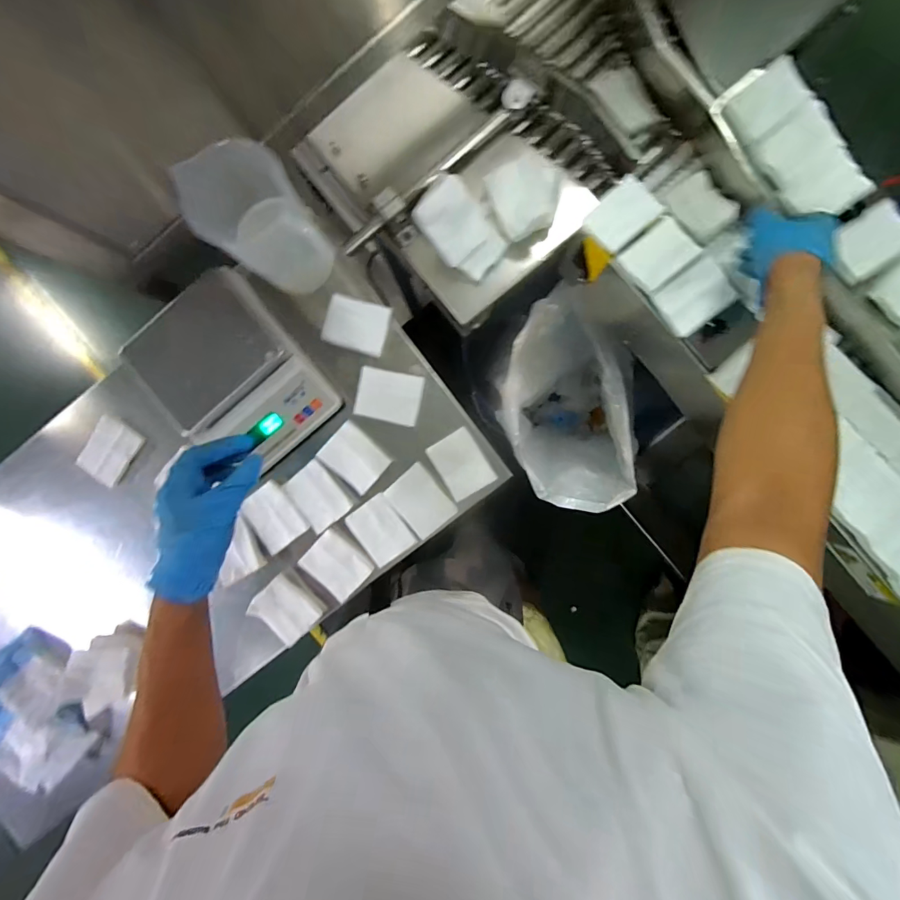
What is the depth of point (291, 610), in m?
0.590
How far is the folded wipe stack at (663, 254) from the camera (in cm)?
53.9
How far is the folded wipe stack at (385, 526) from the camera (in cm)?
59.7
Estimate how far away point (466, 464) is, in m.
0.584
